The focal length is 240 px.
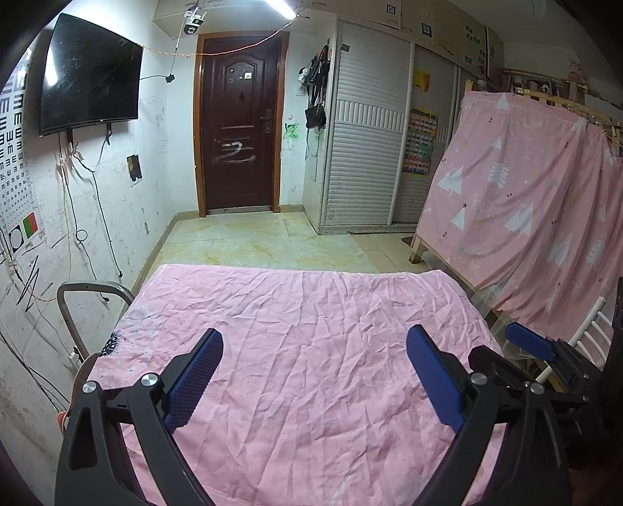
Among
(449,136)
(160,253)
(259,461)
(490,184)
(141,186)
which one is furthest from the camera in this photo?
(449,136)

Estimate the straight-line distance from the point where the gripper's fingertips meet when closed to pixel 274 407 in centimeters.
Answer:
14.3

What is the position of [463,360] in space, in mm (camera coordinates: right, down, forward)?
(209, 132, 266)

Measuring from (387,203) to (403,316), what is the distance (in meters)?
2.079

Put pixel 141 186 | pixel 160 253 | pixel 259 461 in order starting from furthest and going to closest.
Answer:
pixel 160 253 → pixel 141 186 → pixel 259 461

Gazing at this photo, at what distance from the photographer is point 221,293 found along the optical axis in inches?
13.86

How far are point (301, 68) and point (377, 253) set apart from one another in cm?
191.5

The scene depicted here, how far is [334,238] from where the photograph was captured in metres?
2.203

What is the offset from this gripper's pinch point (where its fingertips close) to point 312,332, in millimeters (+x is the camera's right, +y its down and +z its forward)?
(0, 54, 178)

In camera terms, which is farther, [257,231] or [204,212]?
[204,212]

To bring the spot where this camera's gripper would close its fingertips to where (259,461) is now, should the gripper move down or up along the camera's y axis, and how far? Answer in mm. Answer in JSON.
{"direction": "down", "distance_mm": 141}

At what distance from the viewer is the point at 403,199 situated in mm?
2268

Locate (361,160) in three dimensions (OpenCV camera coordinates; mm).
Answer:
(421, -909, 1905)

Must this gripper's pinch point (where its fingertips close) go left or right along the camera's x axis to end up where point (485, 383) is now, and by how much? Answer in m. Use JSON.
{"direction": "right", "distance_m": 0.061}

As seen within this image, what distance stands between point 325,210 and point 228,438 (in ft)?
6.754

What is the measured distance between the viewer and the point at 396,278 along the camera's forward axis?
41.5 cm

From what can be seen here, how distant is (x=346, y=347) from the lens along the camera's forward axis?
0.955 feet

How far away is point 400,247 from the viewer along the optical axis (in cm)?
215.0

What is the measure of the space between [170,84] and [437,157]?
9.248 feet

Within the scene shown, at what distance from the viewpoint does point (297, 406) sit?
215 mm

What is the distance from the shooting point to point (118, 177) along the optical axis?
1.046 meters

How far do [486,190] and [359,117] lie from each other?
3.790 ft

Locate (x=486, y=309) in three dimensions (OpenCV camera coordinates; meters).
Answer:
(1.061, 0.270, 1.161)

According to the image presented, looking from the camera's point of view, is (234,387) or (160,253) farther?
(160,253)

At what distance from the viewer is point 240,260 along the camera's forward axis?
5.827ft

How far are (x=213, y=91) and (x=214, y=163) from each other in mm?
786

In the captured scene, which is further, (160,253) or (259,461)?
(160,253)
